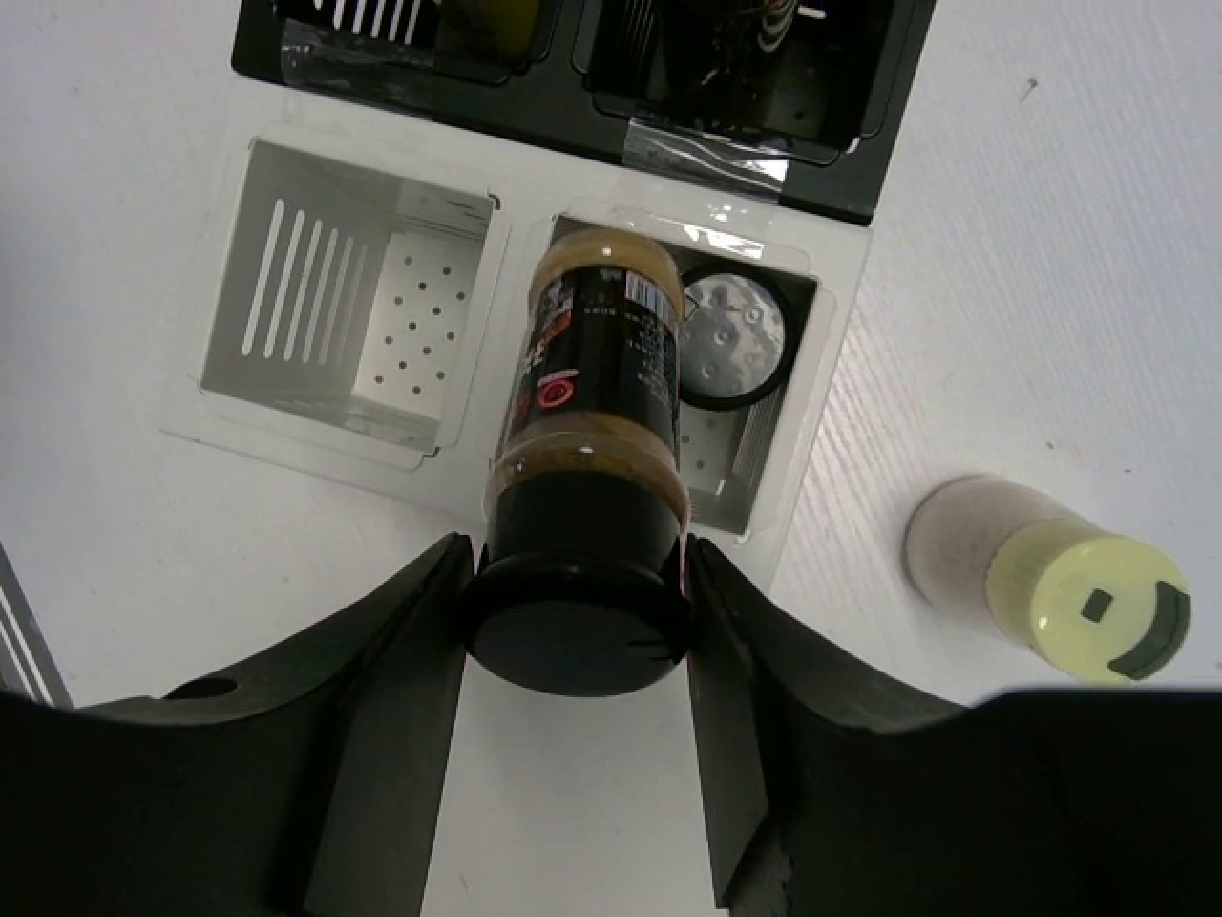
> How wide does the hand have to open to take the jar at (575, 606) in mm?
35mm
> Along the viewing direction, how far away is the jar at (575, 606) in mm?
120mm
